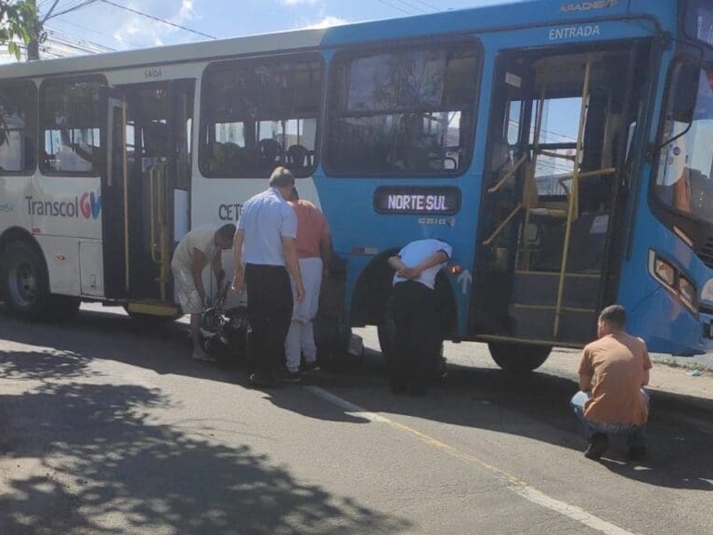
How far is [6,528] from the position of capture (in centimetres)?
370

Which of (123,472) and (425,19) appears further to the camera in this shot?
(425,19)

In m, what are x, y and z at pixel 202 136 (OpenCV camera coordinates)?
(-1.64, -1.40, 8.18)

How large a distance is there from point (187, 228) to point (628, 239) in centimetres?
472

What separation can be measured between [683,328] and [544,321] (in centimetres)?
105

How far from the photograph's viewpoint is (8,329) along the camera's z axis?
31.0 ft

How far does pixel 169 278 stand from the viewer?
863cm

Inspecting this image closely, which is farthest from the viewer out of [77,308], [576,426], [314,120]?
[77,308]

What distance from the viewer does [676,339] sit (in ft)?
18.9

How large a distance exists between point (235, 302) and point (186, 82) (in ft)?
8.10

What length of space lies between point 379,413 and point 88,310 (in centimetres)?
770

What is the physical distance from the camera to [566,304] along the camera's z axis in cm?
615

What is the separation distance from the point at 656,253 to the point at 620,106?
1258 millimetres

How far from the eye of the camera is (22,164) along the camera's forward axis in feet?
32.6

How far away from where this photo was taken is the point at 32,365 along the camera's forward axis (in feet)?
24.0

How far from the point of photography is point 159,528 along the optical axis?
374 cm

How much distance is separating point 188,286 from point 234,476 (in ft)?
11.9

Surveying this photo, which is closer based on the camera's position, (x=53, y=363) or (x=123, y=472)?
(x=123, y=472)

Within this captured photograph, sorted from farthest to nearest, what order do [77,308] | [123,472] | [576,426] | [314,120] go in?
[77,308], [314,120], [576,426], [123,472]

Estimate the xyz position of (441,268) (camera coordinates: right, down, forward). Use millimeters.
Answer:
(726, 12, 6523)

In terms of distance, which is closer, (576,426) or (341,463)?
(341,463)

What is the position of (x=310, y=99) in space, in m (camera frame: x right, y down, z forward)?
(-0.44, -1.62, 7.40)

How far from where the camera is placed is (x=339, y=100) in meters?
7.22
